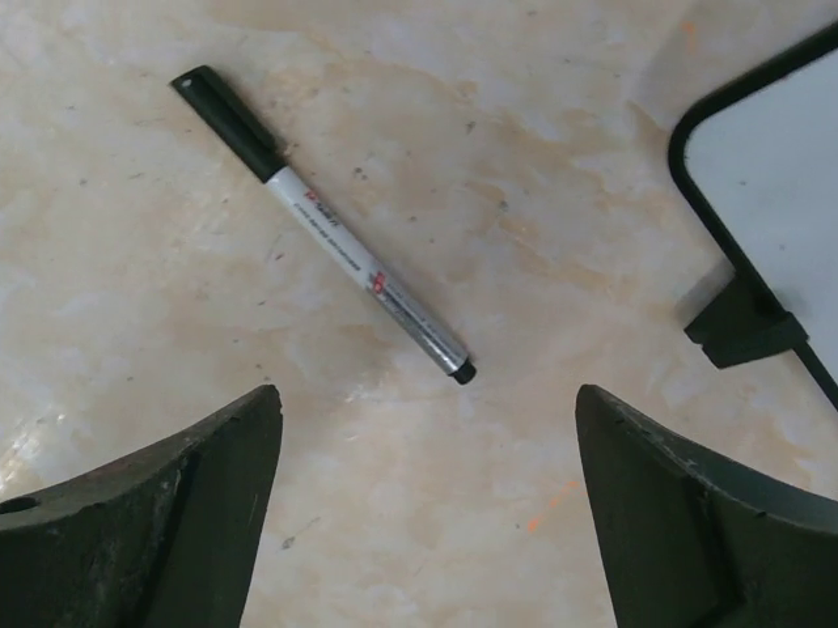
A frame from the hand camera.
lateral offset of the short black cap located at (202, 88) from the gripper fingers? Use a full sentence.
To line the gripper up with the short black cap located at (202, 88), it needs to move 0.072 meters to the left.

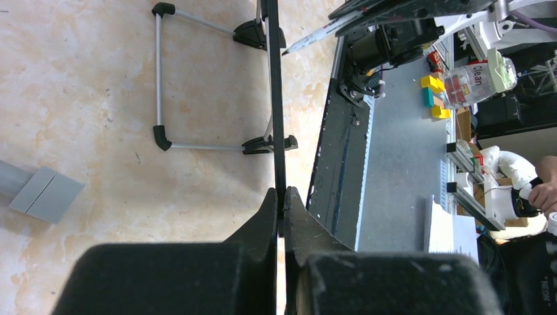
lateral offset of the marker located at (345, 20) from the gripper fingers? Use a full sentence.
To line the gripper up with the marker located at (345, 20), it needs to move 0.056 meters to the right.

